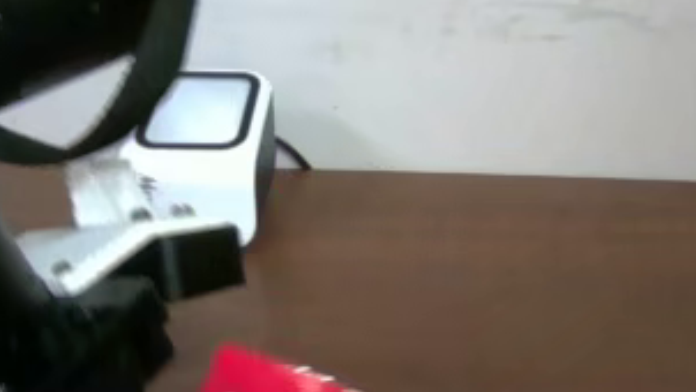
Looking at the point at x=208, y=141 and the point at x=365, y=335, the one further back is the point at x=208, y=141.
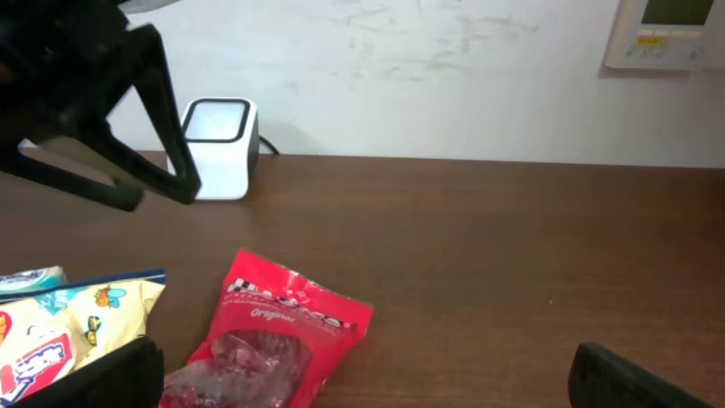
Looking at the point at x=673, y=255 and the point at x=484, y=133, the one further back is the point at x=484, y=133.
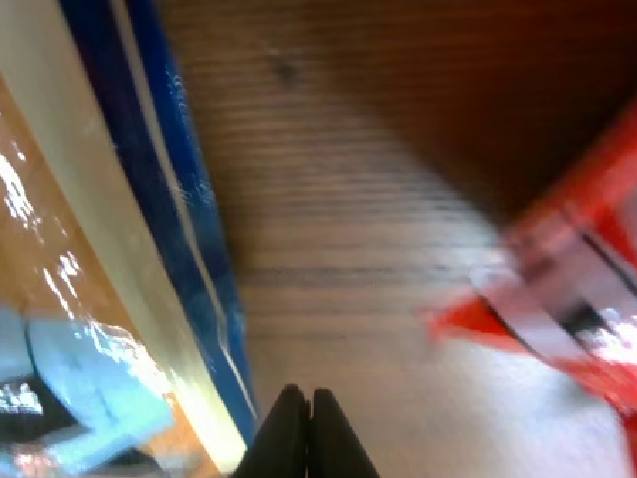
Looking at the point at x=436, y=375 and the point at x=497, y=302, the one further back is the point at x=436, y=375.
